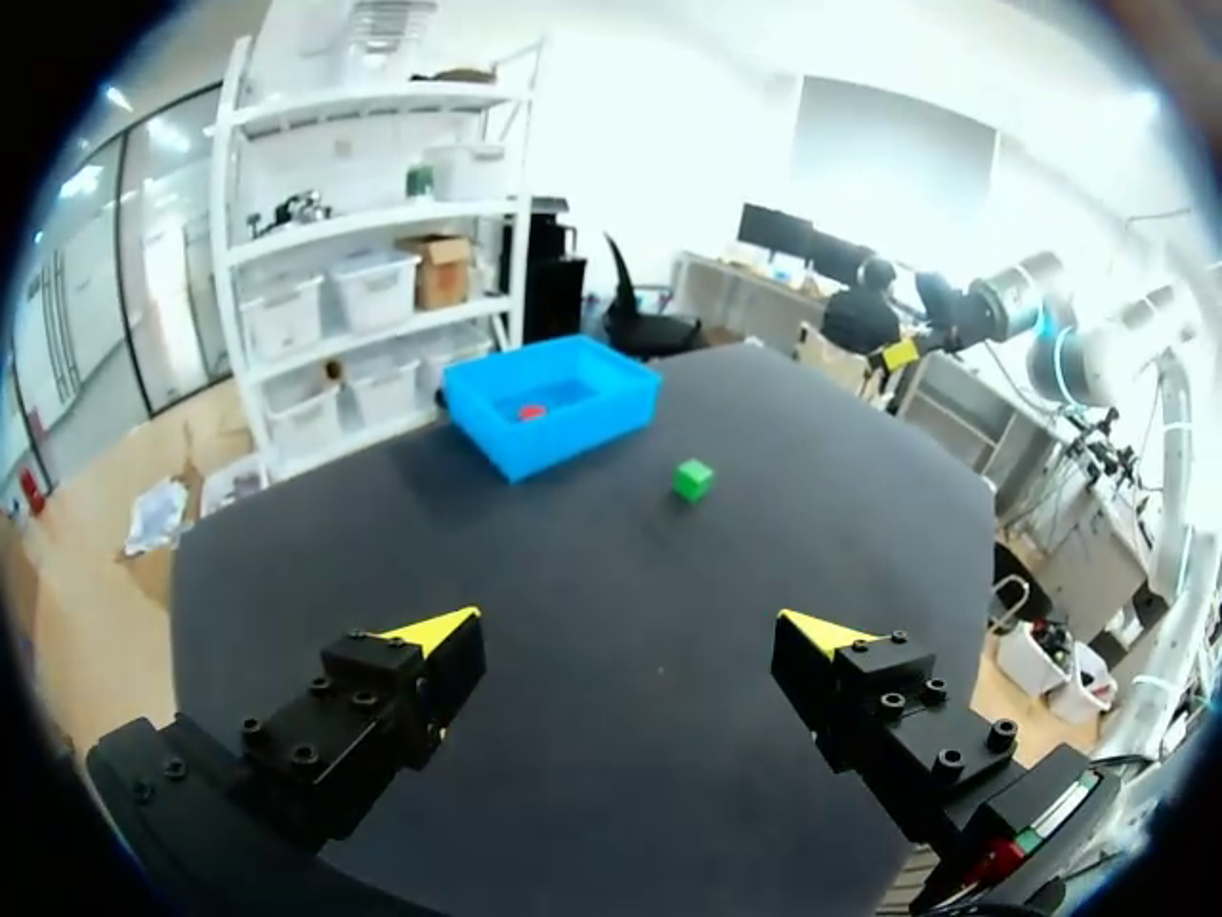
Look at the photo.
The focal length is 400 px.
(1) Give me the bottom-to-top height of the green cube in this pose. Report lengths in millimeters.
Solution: 28 mm
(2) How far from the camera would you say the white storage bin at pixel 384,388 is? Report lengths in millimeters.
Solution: 1294 mm
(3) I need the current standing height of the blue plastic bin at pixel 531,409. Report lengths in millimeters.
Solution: 70 mm
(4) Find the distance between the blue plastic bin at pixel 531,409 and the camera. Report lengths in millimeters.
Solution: 471 mm
